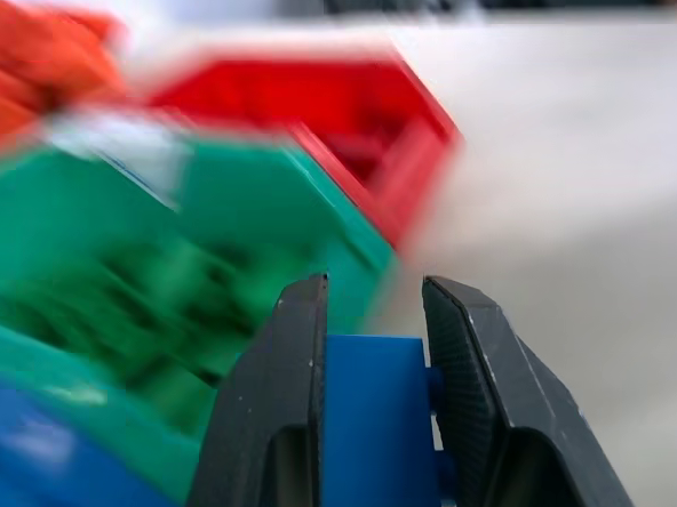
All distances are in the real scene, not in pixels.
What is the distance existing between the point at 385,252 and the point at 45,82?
1.345ft

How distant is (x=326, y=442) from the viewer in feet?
0.26

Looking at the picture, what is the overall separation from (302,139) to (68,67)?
38.2 centimetres

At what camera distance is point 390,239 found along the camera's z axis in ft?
0.66

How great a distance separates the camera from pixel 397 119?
0.955 feet

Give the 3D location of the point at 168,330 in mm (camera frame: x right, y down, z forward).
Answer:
(-77, 35, 205)

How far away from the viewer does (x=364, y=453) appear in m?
0.08

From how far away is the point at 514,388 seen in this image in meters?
0.06

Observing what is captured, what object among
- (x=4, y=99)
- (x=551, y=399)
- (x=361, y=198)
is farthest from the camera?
(x=4, y=99)

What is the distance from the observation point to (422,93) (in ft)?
0.91

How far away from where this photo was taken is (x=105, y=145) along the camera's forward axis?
0.21 meters

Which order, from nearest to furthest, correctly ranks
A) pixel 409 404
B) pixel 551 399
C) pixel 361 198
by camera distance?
pixel 551 399 < pixel 409 404 < pixel 361 198

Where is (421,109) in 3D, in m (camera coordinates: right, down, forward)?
(0.051, -0.090, 0.280)

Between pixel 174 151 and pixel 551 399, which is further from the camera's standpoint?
pixel 174 151

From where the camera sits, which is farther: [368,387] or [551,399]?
[368,387]

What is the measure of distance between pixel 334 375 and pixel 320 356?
23 mm

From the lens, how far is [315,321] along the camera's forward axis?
0.07m

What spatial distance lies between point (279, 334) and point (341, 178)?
127 mm

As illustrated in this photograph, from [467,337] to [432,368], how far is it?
0.78 inches

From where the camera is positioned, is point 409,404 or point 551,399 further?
point 409,404

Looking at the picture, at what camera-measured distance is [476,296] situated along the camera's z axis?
0.08 meters

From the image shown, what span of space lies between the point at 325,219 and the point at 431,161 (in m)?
0.10

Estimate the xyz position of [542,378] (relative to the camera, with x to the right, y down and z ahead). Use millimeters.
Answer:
(29, 18, 62)
